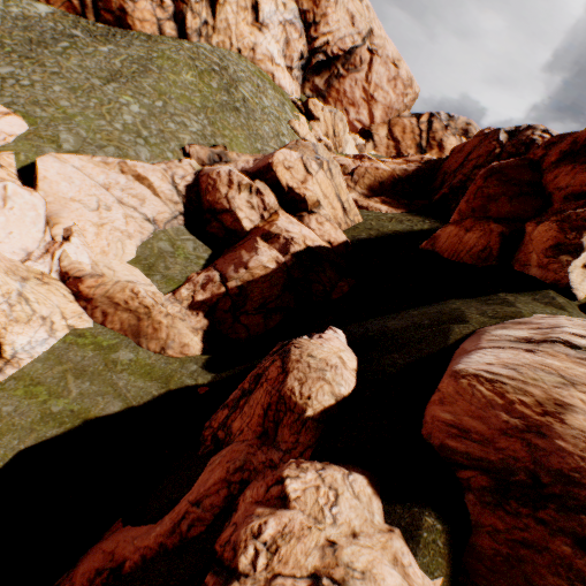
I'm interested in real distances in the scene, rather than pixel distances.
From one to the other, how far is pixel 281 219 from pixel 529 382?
832 inches

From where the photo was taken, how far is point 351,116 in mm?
66697

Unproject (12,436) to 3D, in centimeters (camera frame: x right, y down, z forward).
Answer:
(-981, 506, 1328)

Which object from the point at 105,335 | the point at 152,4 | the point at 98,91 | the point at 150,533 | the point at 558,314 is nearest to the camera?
the point at 150,533

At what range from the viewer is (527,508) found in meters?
5.04

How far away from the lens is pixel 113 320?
18135 mm

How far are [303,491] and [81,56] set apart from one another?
40.9 meters

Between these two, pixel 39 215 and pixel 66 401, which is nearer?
pixel 66 401

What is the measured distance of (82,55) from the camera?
111 feet

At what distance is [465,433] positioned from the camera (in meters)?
6.26

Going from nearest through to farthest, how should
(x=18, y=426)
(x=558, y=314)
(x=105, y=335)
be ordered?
(x=558, y=314) < (x=18, y=426) < (x=105, y=335)

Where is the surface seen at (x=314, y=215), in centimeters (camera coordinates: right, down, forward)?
(175, -595, 2865)

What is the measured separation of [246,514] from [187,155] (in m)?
30.7

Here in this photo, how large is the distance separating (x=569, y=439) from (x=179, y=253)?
2276 cm

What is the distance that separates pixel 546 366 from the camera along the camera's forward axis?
277 inches

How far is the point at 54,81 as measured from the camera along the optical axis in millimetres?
29688

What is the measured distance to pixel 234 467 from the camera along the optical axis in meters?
8.32

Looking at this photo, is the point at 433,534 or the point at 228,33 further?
the point at 228,33

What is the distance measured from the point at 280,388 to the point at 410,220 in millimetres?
28454

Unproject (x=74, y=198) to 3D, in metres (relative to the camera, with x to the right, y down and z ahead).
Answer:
(-12.44, -5.36, 21.78)

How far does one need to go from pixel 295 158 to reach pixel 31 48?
2373 cm

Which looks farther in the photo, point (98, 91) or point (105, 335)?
point (98, 91)

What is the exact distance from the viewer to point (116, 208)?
932 inches
